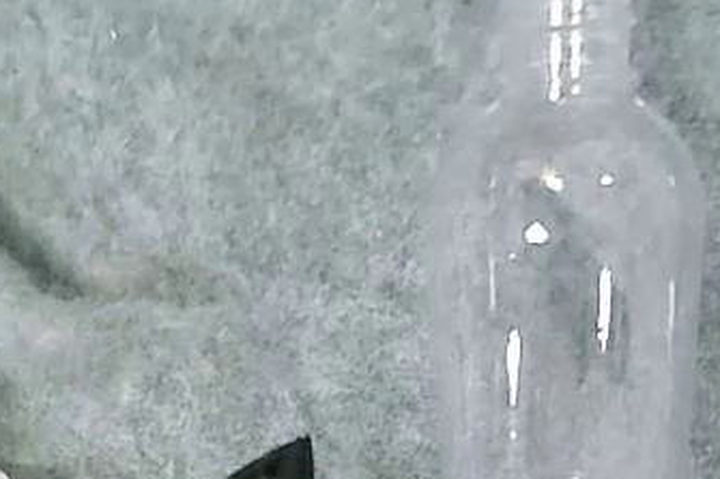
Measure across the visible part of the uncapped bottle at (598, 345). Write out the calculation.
Physical size ≈ 5.0 cm
Edge pixels: (435, 335), (693, 351)
Size in the image = √((693 - 435)² + (351 - 335)²) = 258 px
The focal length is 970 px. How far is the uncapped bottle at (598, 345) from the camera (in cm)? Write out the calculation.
Distance = focal length · physical size / size in the image = 970 · 5.0 / 258 = 18.8 cm
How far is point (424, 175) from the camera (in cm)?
17.5
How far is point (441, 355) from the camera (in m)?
0.19
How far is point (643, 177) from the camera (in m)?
0.18
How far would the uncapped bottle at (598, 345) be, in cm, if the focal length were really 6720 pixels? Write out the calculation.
Distance = focal length · physical size / size in the image = 6720 · 5.0 / 258 = 130.2 cm
